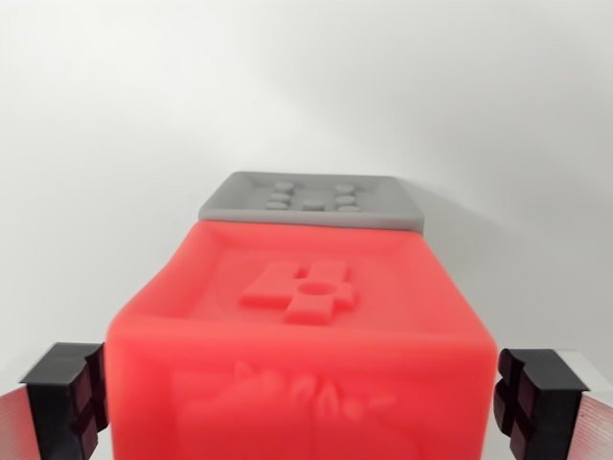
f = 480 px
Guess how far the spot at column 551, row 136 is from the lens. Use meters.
The spot at column 551, row 136 sits about 0.161 m away.
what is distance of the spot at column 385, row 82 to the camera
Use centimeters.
The camera is 15.7 cm from the spot at column 385, row 82.
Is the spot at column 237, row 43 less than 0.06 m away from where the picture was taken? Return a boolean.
false
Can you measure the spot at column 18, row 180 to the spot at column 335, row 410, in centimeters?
It's about 15.1 cm.
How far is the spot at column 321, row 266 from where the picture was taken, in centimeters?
Roughly 9.1 cm.
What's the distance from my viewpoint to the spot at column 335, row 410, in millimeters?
Estimated at 70 mm.
